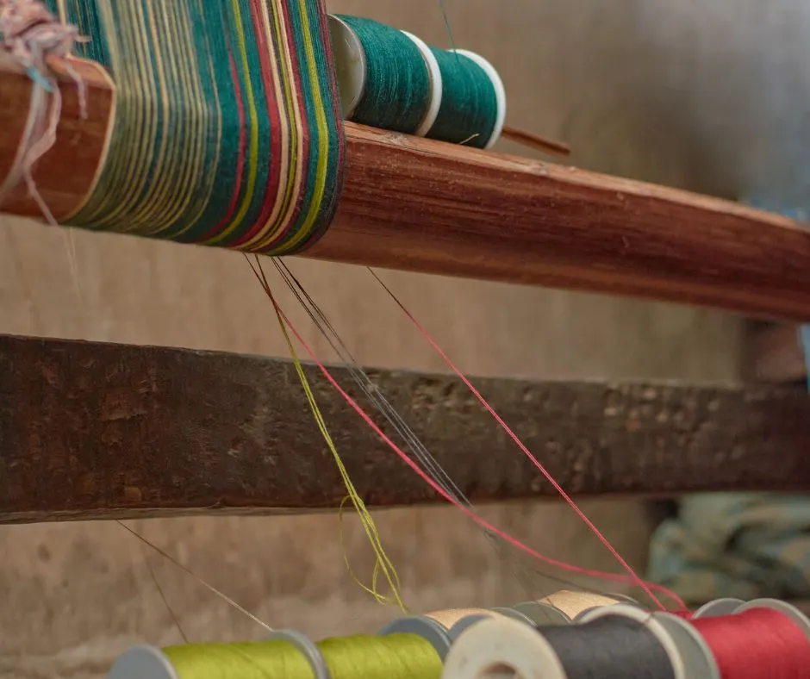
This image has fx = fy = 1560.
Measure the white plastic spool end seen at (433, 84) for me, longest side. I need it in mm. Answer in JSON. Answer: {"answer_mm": 40}
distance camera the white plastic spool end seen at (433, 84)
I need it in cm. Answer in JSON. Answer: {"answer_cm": 66.2}
